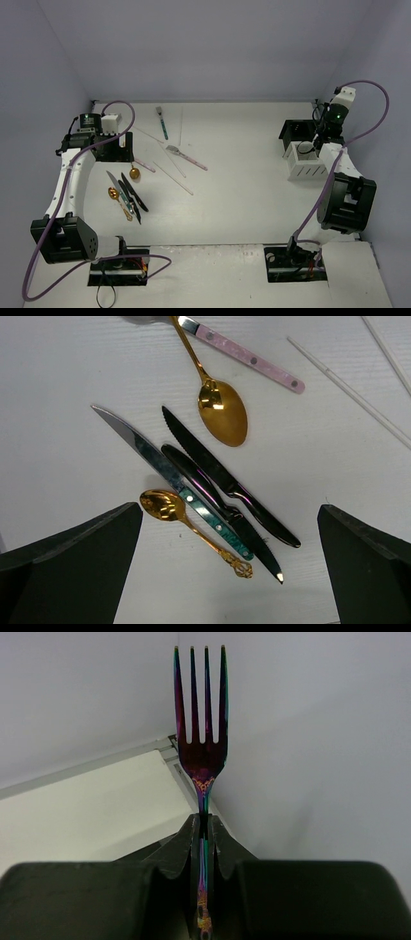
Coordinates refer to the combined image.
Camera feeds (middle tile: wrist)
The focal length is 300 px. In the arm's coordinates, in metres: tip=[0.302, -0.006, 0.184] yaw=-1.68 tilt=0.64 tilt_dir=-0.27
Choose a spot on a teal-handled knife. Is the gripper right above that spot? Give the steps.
Teal-handled knife: at (175, 483)
Spot straight below the gripper: (215, 451)
Gap right in the image ≈ -0.043 m
Gap up in the image ≈ -0.033 m
Image right, in the arm's axes = (cos(yaw), sin(yaw)) = (cos(-1.68), sin(-1.68)) = (-0.109, -0.994)
Image up, in the arm's axes = (-sin(yaw), cos(yaw)) = (0.994, -0.109)
Move = gap right × image right + gap up × image up = -0.043 × (-0.109, -0.994) + (-0.033) × (0.994, -0.109) = (-0.028, 0.046) m
New position = tip + move = (0.302, -0.006) + (-0.028, 0.046) = (0.274, 0.040) m
Length of the move = √((-0.028)² + 0.046²) = 0.054 m
Lined up (within 0.02 m)? 0.054 ≥ 0.02, so no
